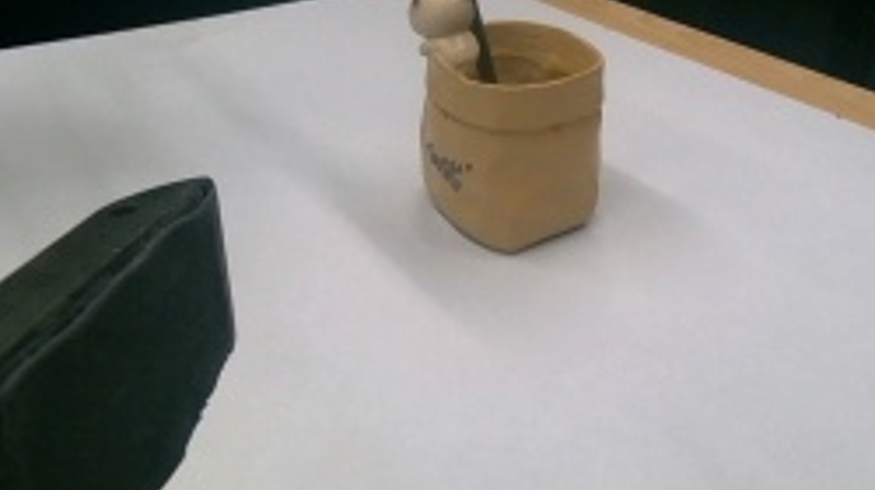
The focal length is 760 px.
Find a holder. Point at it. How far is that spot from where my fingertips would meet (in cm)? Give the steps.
Where the fingertips would meet: at (590, 194), depth ≈ 11.2 cm
Holder: at (516, 152), depth ≈ 29.8 cm
Ahead = object depth − fingertip depth = 29.8 − 11.2 = 18.6 cm
Right of the fingertips ≈ -1.4 cm
Down from the fingertips ≈ -0.6 cm
Straight-line distance = √(ahead² + right² + down²) = √(18.6² + (-1.4)² + (-0.6)²) = 18.7 cm
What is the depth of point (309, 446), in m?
0.230
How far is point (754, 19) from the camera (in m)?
1.617
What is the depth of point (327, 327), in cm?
27.8
